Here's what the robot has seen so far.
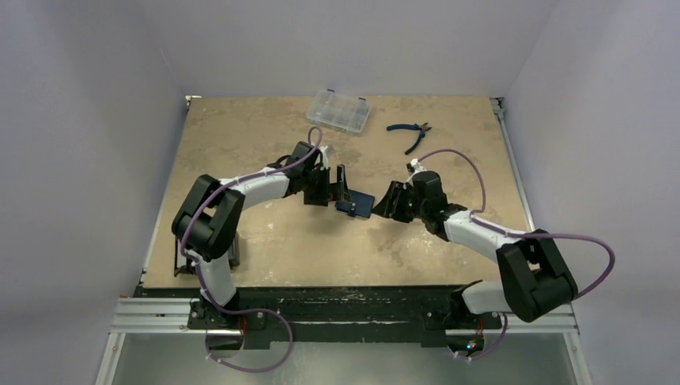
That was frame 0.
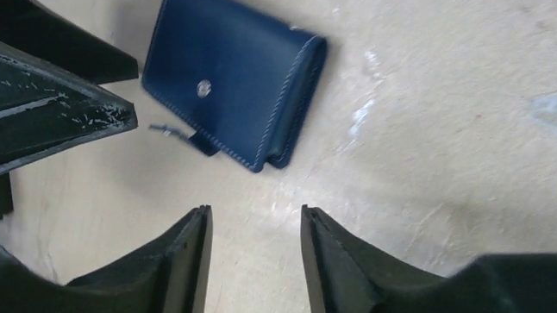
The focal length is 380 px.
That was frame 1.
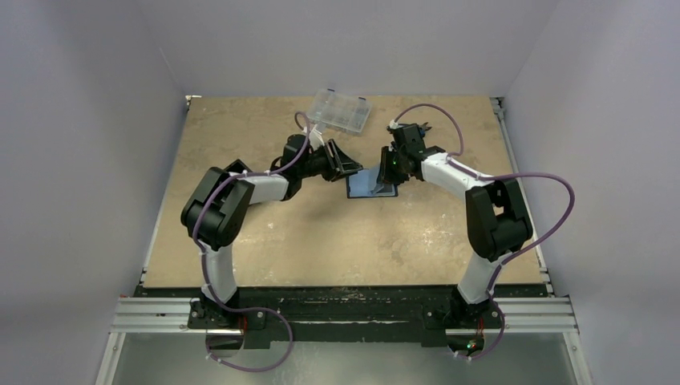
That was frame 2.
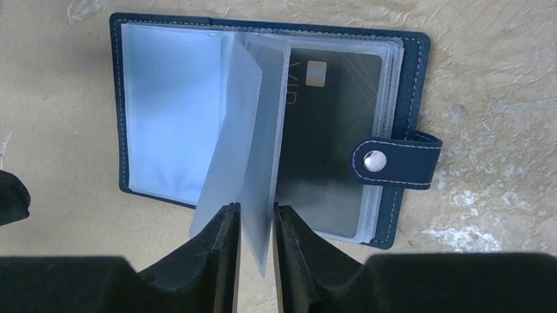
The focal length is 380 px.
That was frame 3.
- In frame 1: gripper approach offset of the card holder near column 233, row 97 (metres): 0.07
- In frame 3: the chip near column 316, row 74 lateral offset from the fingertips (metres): 0.03 right
